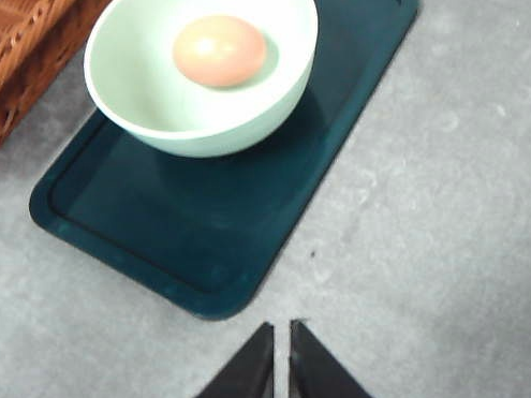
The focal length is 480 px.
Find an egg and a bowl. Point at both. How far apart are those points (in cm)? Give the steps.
Egg: pixel (220, 49), depth ~ 29.0 cm
Bowl: pixel (181, 117), depth ~ 31.2 cm
Offset in the image plane ~ 4.5 cm
Depth offset = 31.2 - 29.0 = 2.2 cm
Straight-line distance = sqrt(offset in the image plane**2 + depth offset**2) = sqrt(4.5**2 + 2.2**2) = 5.0 cm
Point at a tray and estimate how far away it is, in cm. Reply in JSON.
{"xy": [196, 227], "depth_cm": 29.0}
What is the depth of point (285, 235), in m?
0.279
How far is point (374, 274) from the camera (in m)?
0.268
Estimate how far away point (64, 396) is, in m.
0.265
